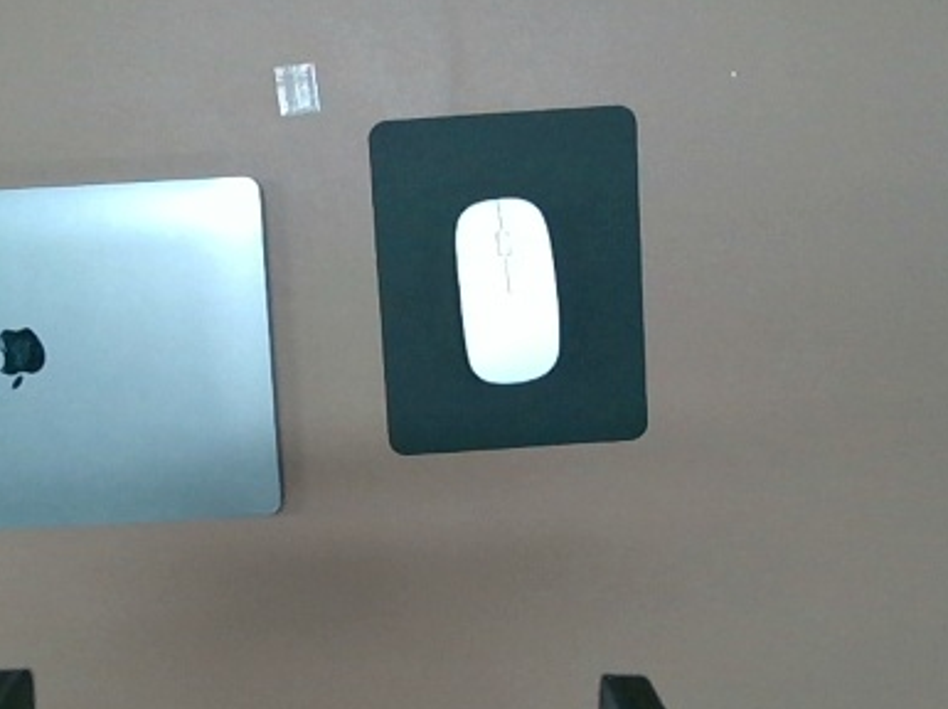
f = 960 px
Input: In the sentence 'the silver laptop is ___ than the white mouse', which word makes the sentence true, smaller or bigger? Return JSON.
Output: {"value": "bigger"}
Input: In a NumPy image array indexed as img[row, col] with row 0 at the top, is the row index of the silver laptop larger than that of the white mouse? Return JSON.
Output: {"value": "yes"}
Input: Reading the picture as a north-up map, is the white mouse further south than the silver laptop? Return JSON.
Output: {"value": "no"}
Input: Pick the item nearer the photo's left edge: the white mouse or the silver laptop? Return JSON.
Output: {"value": "the silver laptop"}
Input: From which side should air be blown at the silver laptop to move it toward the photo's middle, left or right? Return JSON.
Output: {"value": "left"}
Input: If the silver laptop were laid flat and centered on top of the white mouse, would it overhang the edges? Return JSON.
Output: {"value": "yes"}
